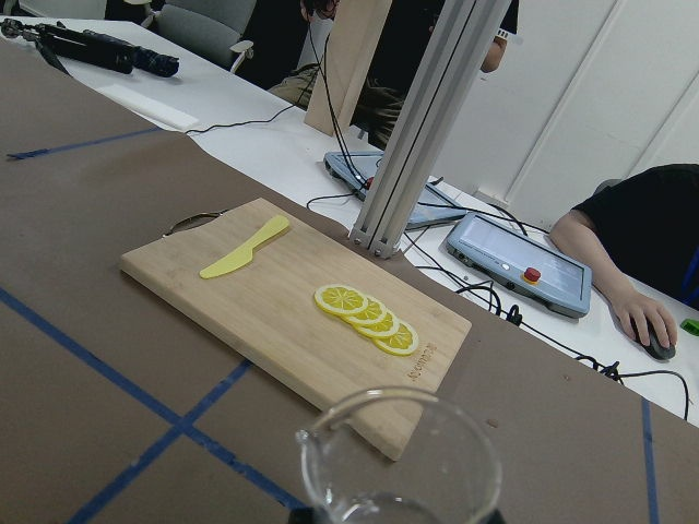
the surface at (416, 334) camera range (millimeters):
552
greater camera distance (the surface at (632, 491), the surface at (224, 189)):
surface at (224, 189)
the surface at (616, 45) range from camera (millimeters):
2109
